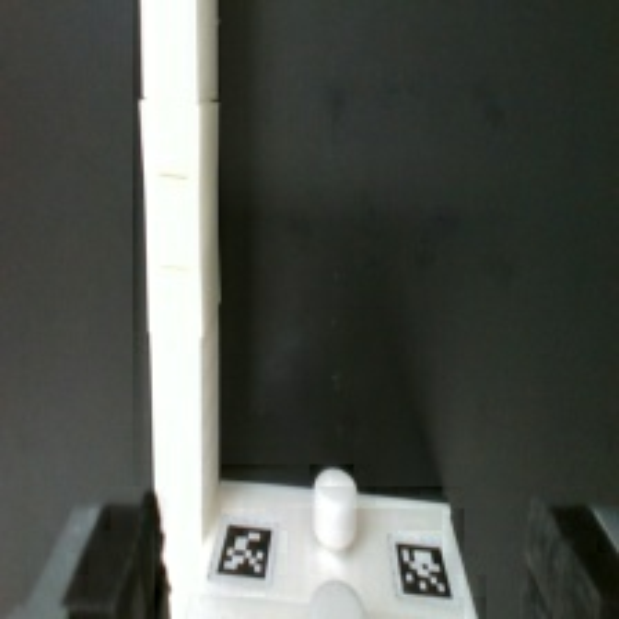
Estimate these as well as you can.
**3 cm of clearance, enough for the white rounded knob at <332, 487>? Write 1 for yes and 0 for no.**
1

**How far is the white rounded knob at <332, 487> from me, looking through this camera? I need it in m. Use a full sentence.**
Seen from the camera, the white rounded knob at <332, 487> lies at a depth of 0.185 m.

